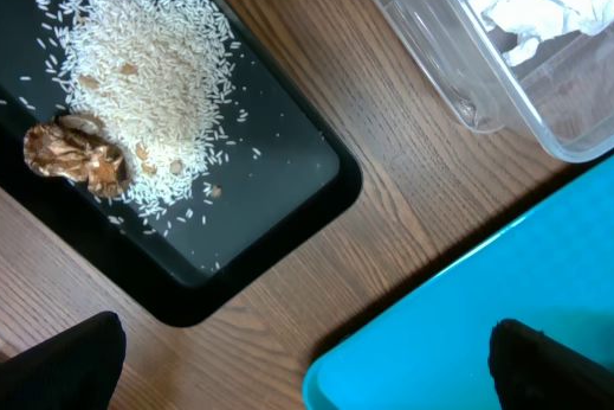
- the large teal tray at column 576, row 271 left-right relation to gripper: Right.
- fingertip offset to the white napkin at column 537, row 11: 136 millimetres to the right, 72 millimetres up, 183 millimetres forward.
- forward distance from the gripper tips along the tool axis to the large teal tray at column 576, row 271: 201 millimetres.
